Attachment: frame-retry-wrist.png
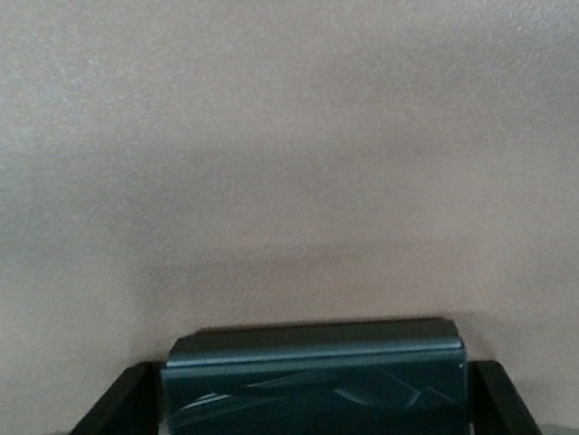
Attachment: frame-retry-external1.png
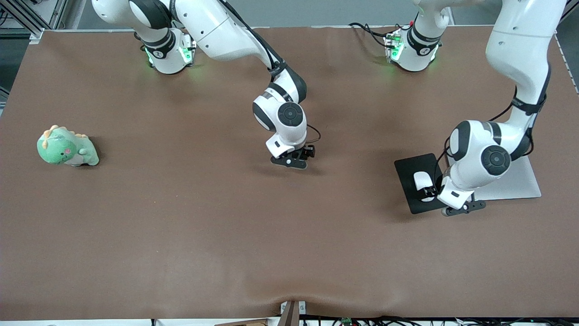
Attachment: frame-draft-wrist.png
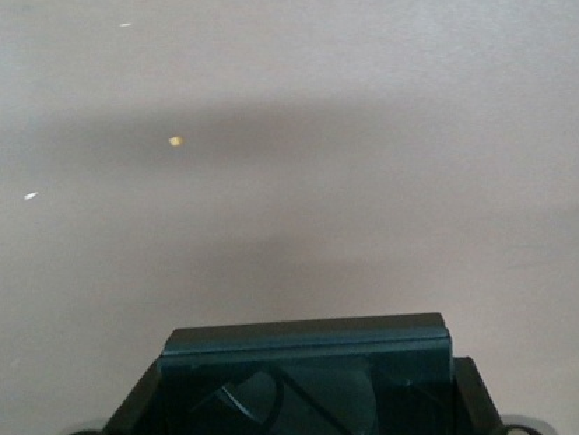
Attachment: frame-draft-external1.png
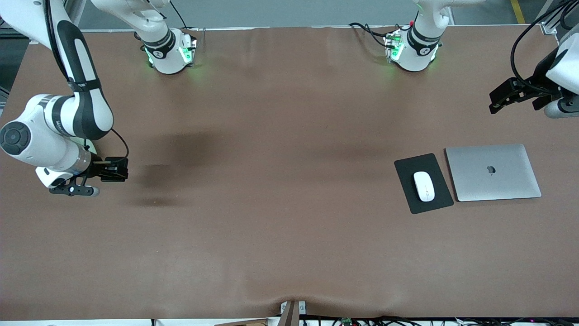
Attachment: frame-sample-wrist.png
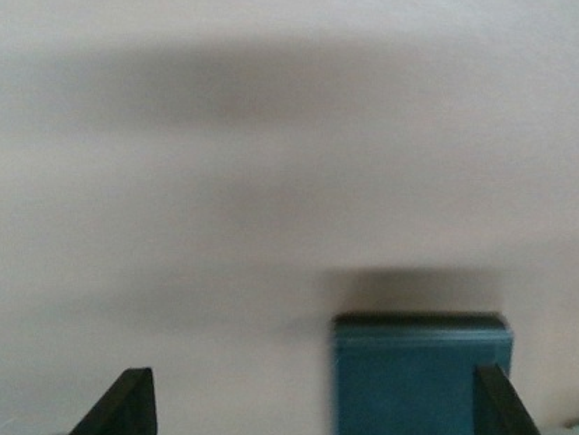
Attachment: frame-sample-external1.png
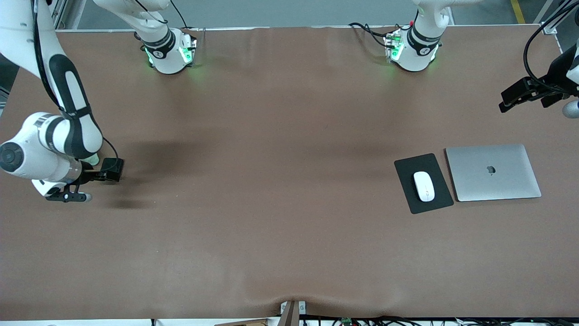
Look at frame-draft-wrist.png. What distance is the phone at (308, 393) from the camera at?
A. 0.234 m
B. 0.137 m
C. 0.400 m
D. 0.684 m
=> B
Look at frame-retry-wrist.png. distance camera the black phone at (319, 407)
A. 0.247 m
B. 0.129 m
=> B
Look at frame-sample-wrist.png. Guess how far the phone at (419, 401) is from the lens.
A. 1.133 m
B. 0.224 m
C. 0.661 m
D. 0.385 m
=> B
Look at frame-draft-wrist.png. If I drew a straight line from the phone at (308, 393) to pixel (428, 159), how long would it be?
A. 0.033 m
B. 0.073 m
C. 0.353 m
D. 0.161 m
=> D
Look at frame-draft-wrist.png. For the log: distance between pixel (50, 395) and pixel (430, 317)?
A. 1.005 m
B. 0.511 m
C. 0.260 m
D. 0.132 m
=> C
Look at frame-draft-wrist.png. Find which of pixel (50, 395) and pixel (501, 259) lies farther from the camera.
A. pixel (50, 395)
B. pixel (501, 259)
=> A
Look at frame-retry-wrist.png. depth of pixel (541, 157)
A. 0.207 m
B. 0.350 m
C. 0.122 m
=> C
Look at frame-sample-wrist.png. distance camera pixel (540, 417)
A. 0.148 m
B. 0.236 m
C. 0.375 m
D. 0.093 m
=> B
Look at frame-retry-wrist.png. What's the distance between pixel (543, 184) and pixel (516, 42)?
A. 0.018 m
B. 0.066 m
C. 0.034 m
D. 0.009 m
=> C
